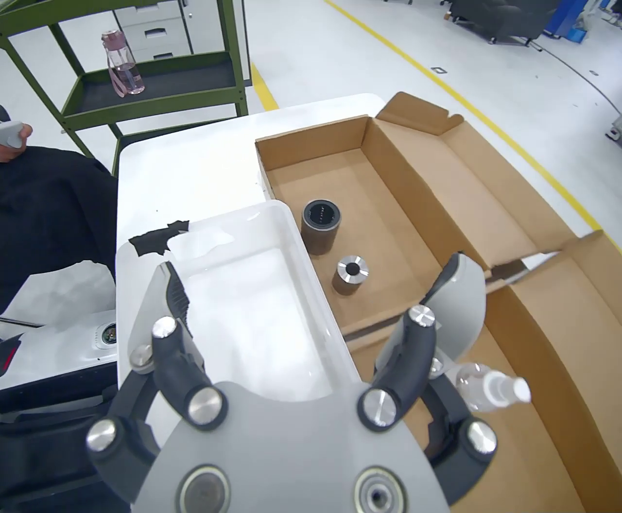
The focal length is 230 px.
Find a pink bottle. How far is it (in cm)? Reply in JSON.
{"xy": [119, 63], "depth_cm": 79.1}
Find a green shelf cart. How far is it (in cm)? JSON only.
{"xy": [160, 85], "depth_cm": 89.9}
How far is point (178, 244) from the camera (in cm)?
27.7
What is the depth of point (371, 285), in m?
0.32
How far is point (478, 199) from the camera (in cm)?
37.8
